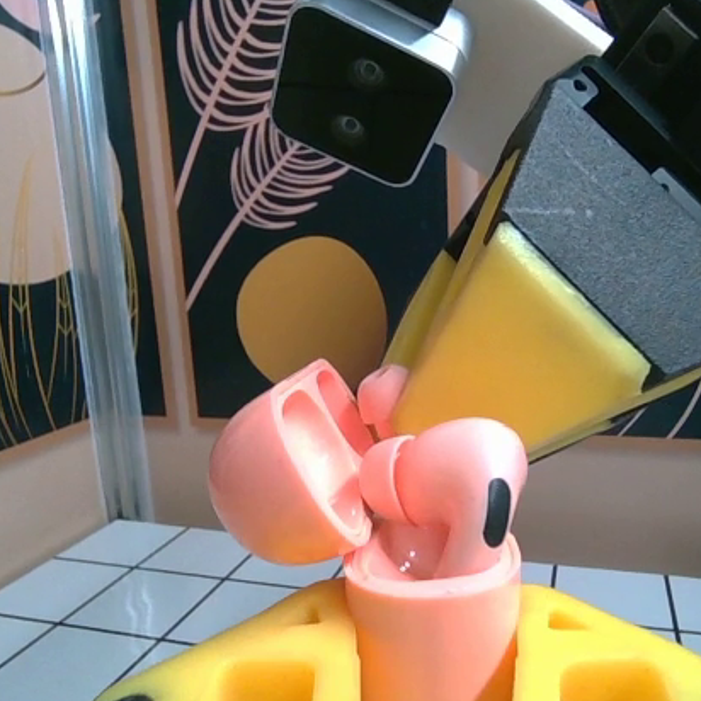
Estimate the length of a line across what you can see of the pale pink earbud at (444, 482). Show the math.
Actual span: about 1.9 cm
Endpoints: (430, 428), (470, 573)
Apparent span = sqrt((470 - 430)^2 + (573 - 428)^2) = 150 px
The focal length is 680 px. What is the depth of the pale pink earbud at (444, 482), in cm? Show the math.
Depth = focal length * actual span / apparent span = 680 * 1.9 / 150 = 8.6 cm
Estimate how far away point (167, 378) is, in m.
0.796
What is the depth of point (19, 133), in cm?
68.3
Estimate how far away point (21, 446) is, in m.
0.694
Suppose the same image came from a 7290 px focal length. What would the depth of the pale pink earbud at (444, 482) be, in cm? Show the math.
Depth = focal length * actual span / apparent span = 7290 * 1.9 / 150 = 92.3 cm
